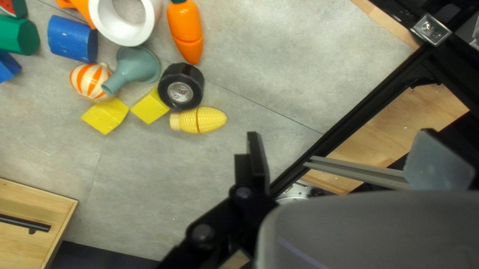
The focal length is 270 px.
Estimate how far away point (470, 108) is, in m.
0.265
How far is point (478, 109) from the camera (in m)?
0.260
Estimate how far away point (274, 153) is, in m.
0.450
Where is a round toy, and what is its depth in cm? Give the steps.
Position in the image: (88, 79)
Opposite edges: (89, 64), (91, 100)
Apparent span = √((91 - 89)² + (100 - 64)²) = 36 px
Actual span ≈ 4.1 cm
Depth = focal length × actual span / apparent span = 270 × 4.1 / 36 = 30.8 cm
